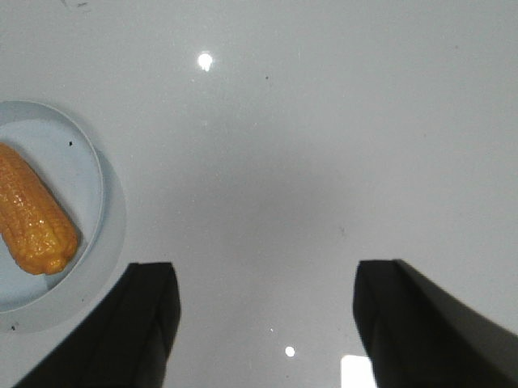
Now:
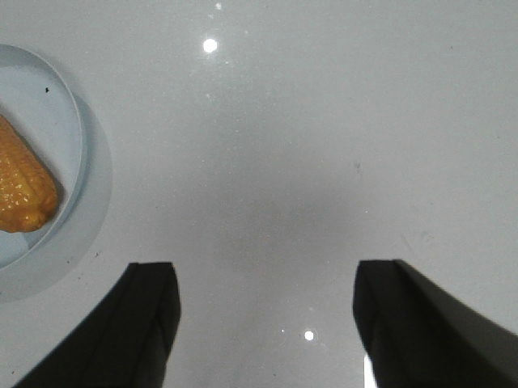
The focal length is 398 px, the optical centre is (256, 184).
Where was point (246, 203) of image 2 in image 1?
[244, 255]
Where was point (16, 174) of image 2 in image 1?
[44, 224]
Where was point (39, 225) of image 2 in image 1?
[60, 269]
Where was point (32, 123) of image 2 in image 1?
[56, 172]
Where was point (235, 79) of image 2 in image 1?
[239, 144]
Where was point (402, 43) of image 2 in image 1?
[384, 123]
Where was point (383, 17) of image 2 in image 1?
[368, 99]
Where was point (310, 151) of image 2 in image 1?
[302, 212]
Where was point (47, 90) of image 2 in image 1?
[71, 143]
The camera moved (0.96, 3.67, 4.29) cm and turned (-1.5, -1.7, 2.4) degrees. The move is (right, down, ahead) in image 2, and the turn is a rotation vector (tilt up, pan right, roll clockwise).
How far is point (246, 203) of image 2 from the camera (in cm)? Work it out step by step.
Same point in image 1: (244, 255)
Lens distortion: small
With the camera's turn undone = (244, 255) rotated by (1.5, 1.7, -2.4) degrees = (259, 244)
Disparity in y = 244 - 203 = 41 px
Pixels from centre = 244 - 184 = 60 px
Depth = (focal length × move down - pixels from centre × move ahead) / disparity = (398 × 3.67 - 60 × 4.29) / 41 = (1460.66 - 257.4) / 41 = 1203.26 / 41 = 29.3 cm
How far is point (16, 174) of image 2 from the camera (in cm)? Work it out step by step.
Same point in image 1: (44, 224)
Lens distortion: small
With the camera's turn undone = (44, 224) rotated by (1.5, 1.7, -2.4) degrees = (61, 221)
Disparity in y = 221 - 174 = 47 px
Pixels from centre = 221 - 184 = 37 px
Depth = (focal length × move down - pixels from centre × move ahead) / disparity = (398 × 3.67 - 37 × 4.29) / 47 = (1460.66 - 158.73) / 47 = 1301.93 / 47 = 27.7 cm
